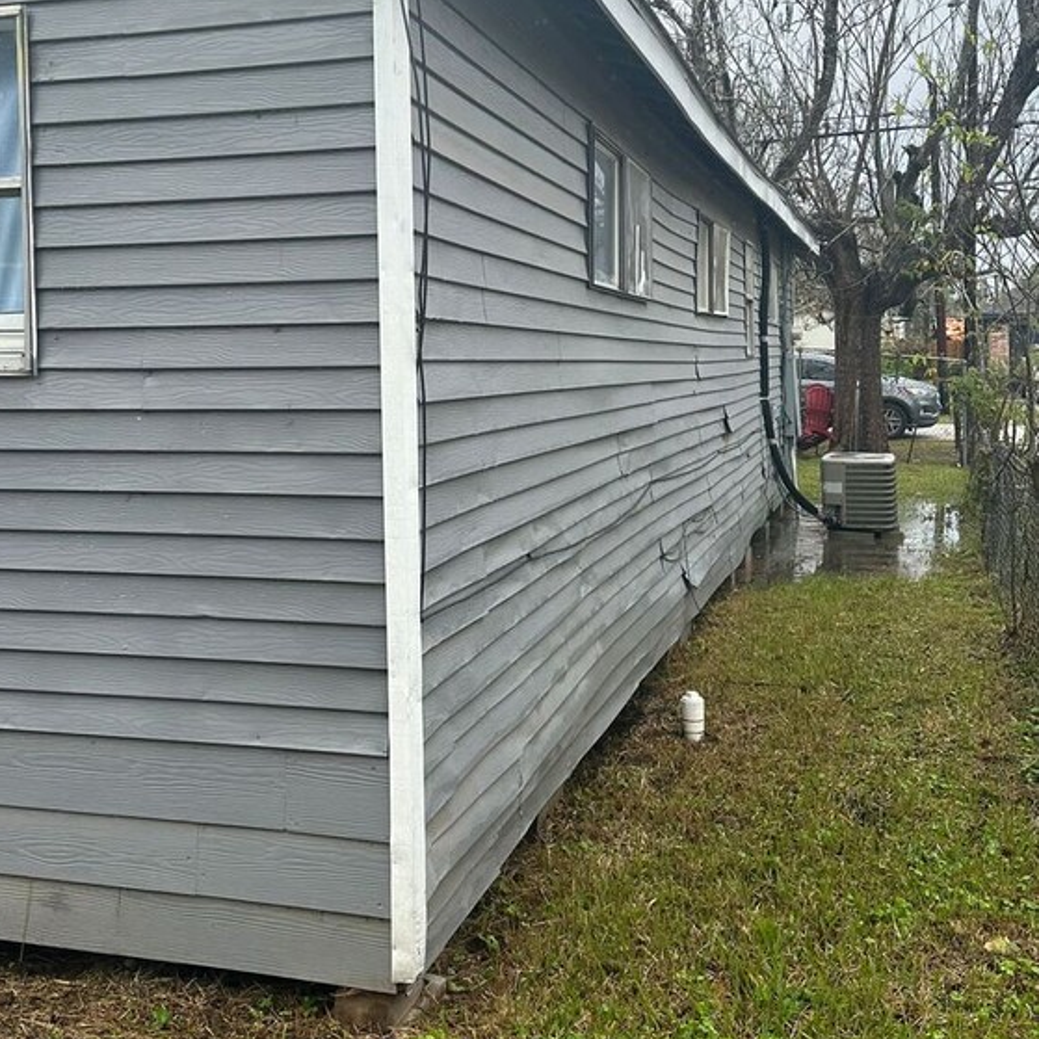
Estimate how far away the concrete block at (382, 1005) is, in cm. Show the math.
Opposite edges: (331, 1013), (446, 990)
Real span ≈ 30.5 cm
Span in pixels = √((446 − 331)² + (1013 − 990)²) = 117 px
Focal length ≈ 1250 px
Distance from the camera = focal length × real span ÷ span in pixels = 1250 × 30.5 ÷ 117 = 325.9 cm
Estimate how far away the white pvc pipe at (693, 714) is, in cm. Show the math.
Opposite edges: (692, 690), (692, 744)
Real span ≈ 24.5 cm
Span in pixels = 744 − 690 = 54 px
Distance from the camera = focal length × real span ÷ span in pixels = 1250 × 24.5 ÷ 54 = 567.1 cm
